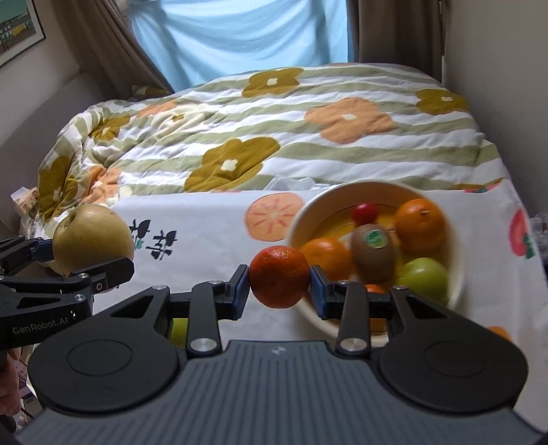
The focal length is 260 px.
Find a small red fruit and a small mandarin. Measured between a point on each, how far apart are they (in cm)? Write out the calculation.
Small red fruit: pixel (365, 212), depth ≈ 28.5 cm
Small mandarin: pixel (279, 277), depth ≈ 12.3 cm
Offset across the image ≈ 10.5 cm
Depth offset = 28.5 - 12.3 = 16.2 cm
Total distance = √(offset across the image² + depth offset²) = √(10.5² + 16.2²) = 19.3 cm
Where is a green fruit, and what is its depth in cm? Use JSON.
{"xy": [178, 332], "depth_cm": 19.9}
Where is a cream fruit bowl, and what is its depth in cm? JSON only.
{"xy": [301, 212], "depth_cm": 29.3}
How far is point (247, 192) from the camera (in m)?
0.390
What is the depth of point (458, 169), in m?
0.549
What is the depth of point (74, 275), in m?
0.108
